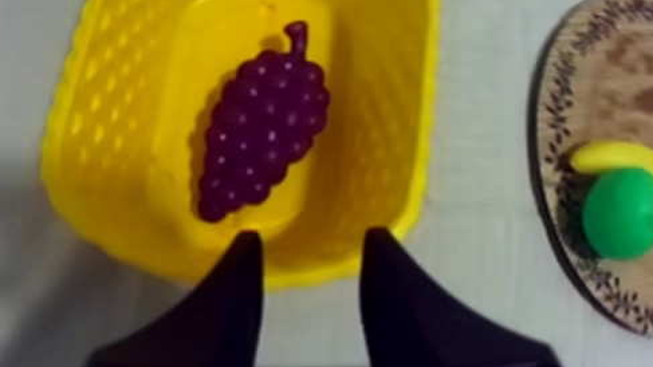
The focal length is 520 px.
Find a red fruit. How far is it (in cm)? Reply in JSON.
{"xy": [274, 103], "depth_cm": 33.2}
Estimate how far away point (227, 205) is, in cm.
33.1
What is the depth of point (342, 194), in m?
0.34
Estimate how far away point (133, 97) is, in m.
0.32
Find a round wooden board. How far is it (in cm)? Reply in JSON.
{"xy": [642, 75], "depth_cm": 40.4}
